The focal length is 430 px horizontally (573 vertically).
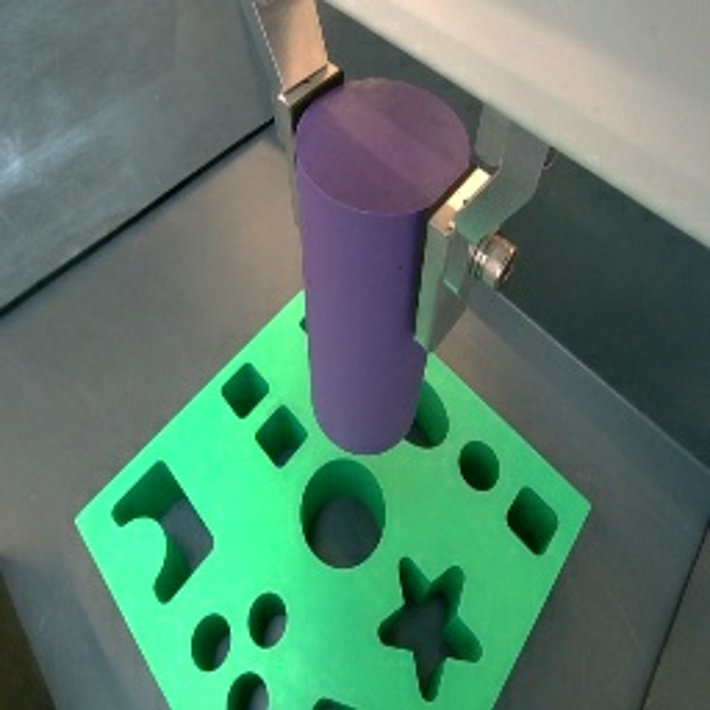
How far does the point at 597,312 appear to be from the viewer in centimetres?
34.5

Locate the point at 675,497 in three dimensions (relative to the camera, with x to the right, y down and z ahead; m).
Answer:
(0.246, 0.081, 0.321)

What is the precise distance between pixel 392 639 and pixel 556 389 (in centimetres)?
20.5

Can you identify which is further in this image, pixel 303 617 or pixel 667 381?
pixel 667 381

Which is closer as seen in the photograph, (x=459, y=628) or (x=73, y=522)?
(x=459, y=628)

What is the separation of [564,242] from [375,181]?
0.927ft

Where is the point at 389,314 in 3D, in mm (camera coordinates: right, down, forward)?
(13, -9, 131)

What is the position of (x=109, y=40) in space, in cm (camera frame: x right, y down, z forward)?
(-24.4, -24.3, 44.0)

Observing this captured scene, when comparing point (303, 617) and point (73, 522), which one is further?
point (73, 522)

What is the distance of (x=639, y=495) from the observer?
1.057 feet

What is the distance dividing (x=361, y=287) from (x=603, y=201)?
26.3cm

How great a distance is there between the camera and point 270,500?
26.7 centimetres

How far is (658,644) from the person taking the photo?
0.909 feet

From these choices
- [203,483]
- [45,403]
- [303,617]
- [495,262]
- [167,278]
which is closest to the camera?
[495,262]

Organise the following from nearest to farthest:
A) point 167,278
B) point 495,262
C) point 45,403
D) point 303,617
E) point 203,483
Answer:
point 495,262 < point 303,617 < point 203,483 < point 45,403 < point 167,278

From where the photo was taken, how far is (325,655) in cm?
22.9

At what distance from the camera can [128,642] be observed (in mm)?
277

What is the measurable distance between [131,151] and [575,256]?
0.432m

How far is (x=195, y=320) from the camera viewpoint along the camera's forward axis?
1.289 ft

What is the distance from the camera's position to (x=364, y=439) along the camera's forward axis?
174mm

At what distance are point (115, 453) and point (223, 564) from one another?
5.60 inches

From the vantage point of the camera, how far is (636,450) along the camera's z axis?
33.8cm

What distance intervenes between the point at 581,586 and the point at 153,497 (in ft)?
0.968
